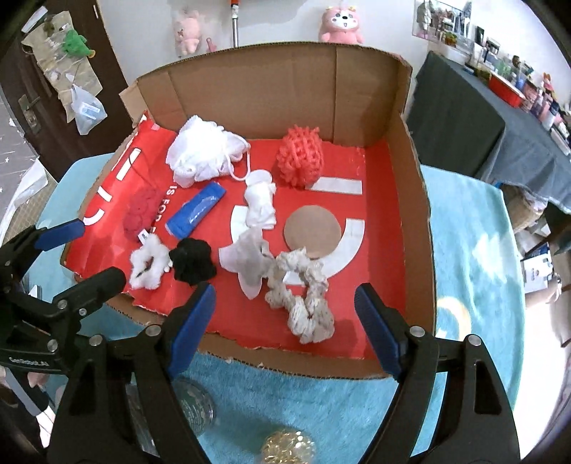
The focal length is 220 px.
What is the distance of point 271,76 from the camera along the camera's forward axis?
0.686 feet

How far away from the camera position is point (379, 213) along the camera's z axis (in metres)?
0.210

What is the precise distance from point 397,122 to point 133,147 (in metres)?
0.350

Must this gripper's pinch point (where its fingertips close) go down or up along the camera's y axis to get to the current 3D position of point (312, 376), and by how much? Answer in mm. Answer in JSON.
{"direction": "down", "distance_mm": 56}

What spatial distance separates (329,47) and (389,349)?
0.251 metres

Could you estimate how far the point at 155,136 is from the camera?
0.928 feet

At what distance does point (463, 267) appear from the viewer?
0.178m

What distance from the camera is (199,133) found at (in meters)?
0.213

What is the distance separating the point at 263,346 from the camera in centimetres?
15.5

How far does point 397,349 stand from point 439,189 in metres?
0.255

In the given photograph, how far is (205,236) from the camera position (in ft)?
0.726

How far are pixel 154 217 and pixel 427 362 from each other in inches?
10.96

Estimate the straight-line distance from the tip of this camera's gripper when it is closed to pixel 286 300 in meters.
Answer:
0.041

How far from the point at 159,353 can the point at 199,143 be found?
8.14 inches

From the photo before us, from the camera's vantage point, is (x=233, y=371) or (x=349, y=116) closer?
(x=233, y=371)

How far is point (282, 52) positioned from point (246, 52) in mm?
41

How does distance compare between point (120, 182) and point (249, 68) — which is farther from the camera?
point (120, 182)

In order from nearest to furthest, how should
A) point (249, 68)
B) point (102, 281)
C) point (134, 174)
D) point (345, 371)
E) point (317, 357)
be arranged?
point (102, 281) → point (345, 371) → point (317, 357) → point (249, 68) → point (134, 174)

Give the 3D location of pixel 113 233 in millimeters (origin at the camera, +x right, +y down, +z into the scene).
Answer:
(-217, 7, 221)

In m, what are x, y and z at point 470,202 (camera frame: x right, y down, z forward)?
(0.255, -0.035, 0.218)

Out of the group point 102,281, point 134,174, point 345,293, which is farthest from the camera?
point 134,174

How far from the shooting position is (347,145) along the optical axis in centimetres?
27.2

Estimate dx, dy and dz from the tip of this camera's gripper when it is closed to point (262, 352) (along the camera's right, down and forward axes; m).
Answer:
(-0.016, 0.056, 0.015)

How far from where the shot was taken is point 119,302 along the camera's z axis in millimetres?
163

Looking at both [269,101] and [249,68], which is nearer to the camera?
[249,68]

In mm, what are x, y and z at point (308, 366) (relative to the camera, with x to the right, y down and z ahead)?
(17, 94, 128)

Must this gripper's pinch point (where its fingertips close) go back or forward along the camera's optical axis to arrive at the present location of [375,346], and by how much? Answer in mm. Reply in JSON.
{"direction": "back", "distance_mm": 49}
